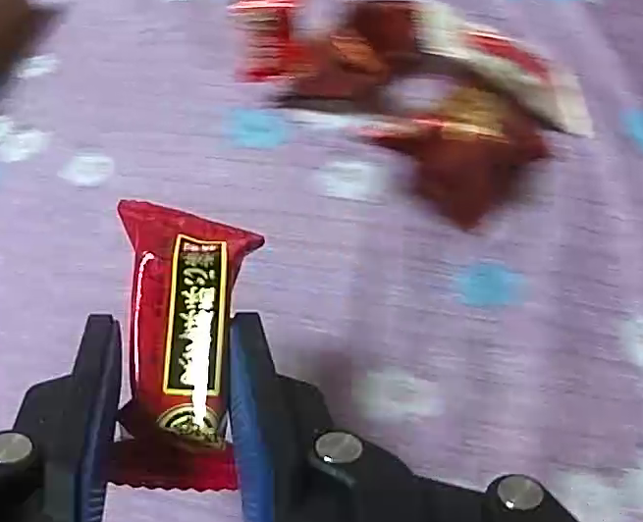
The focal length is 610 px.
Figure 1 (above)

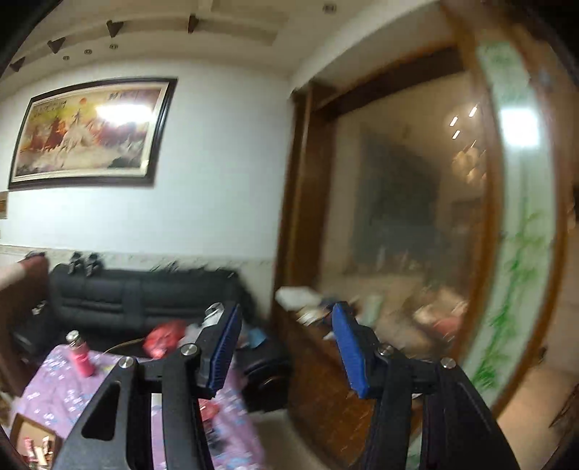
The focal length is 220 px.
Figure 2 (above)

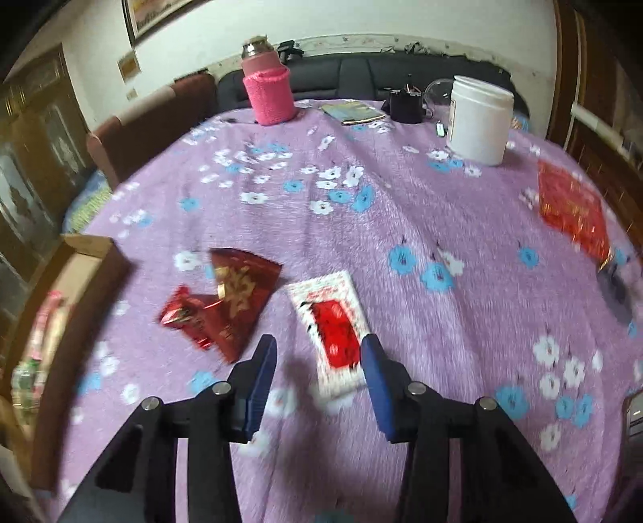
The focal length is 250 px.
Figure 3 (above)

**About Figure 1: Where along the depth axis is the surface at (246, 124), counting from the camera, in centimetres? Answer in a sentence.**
From the lens, the surface at (246, 124) is about 23.5 centimetres away.

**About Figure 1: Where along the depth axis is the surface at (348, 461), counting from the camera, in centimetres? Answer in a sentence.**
The image puts the surface at (348, 461) at a depth of 8.3 centimetres.

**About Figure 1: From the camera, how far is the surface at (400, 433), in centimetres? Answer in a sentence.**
The range from the camera to the surface at (400, 433) is 16.7 centimetres.

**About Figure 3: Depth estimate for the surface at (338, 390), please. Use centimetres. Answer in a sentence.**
From where the picture was taken, the surface at (338, 390) is about 12.2 centimetres away.

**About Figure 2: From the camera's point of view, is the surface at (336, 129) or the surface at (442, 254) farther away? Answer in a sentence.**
Comparing the surface at (336, 129) and the surface at (442, 254), the more distant object is the surface at (336, 129).

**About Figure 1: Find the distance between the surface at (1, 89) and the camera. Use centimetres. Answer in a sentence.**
The camera sees the surface at (1, 89) at a depth of 26.0 centimetres.

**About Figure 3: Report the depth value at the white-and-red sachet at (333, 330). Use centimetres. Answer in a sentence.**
The white-and-red sachet at (333, 330) appears at a camera distance of 14.1 centimetres.

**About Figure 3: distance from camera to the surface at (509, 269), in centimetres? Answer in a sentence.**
In camera coordinates, the surface at (509, 269) has a depth of 14.8 centimetres.

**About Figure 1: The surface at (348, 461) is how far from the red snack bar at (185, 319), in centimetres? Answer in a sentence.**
A string stretched from the red snack bar at (185, 319) to the surface at (348, 461) would measure 5.0 centimetres.

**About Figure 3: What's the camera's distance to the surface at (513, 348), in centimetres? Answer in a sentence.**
The camera's distance to the surface at (513, 348) comes out to 11.5 centimetres.

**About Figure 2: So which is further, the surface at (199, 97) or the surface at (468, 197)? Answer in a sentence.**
Comparing the surface at (468, 197) and the surface at (199, 97), the more distant object is the surface at (199, 97).

